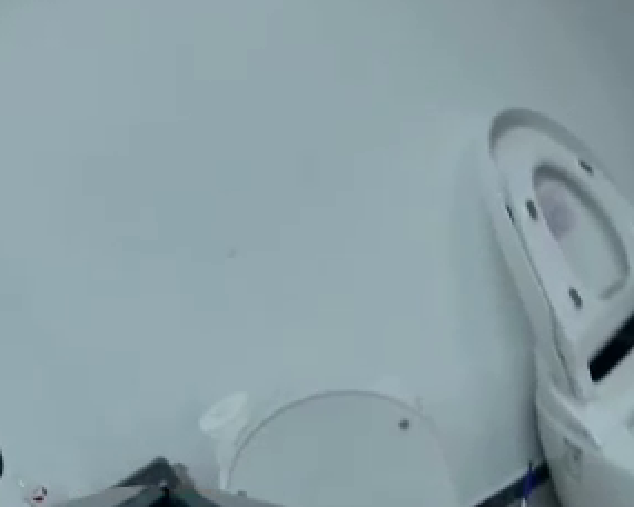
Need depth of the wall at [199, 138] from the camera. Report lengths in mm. Approx. 704 mm.
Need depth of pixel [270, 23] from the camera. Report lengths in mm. Approx. 730 mm.
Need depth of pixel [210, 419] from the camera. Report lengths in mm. Approx. 513 mm.
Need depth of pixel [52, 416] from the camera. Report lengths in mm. Approx. 631 mm.
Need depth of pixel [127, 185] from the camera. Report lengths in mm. Approx. 673 mm.
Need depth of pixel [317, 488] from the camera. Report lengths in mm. Approx. 462 mm.
